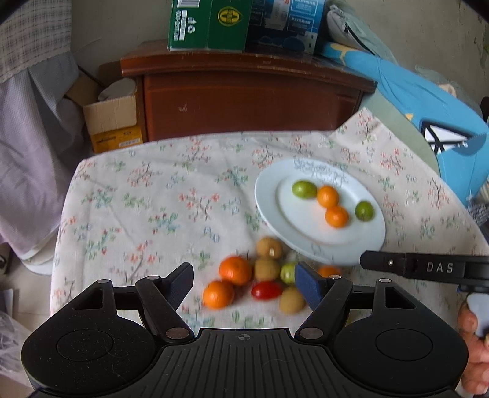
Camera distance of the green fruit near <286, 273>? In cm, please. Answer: The green fruit near <286, 273> sits about 22.1 centimetres away.
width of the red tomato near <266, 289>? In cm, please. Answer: Best guess: 1.9 centimetres.
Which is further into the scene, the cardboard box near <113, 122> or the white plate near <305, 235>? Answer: The cardboard box is the farther one.
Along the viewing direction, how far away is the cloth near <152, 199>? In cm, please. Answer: Roughly 28.7 centimetres.
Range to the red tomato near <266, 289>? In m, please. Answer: I'd estimate 0.208 metres.
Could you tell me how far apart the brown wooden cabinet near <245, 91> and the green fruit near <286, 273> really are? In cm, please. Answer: Approximately 29.2 centimetres.
